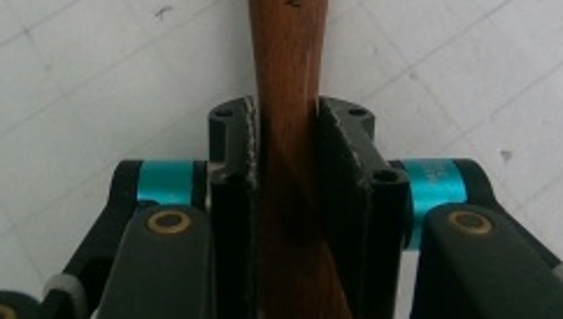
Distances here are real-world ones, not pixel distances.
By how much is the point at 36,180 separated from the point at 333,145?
68 millimetres

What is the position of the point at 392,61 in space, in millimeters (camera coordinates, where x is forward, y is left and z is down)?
(121, -26, -23)

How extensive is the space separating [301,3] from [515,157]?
6.3cm

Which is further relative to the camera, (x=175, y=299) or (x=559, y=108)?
(x=559, y=108)

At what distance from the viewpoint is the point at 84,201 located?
10.9 cm

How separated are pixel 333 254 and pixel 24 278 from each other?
0.067 m

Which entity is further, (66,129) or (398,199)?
(66,129)

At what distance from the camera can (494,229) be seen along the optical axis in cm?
6.8

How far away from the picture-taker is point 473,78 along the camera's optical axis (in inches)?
4.80

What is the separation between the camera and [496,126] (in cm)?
12.1

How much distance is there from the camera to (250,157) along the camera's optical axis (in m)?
0.077

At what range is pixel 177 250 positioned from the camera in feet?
0.198

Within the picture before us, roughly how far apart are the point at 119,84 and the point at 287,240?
5.5 centimetres

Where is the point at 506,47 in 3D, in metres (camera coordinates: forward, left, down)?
(0.124, -0.053, -0.027)

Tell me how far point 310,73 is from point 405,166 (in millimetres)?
25

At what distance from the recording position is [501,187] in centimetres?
11.8

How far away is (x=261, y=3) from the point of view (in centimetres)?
9.3

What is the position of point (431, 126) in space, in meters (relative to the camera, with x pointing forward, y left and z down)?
(0.119, -0.034, -0.008)

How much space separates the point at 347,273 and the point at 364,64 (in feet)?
0.186

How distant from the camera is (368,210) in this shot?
0.239 ft

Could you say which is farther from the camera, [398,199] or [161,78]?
[161,78]
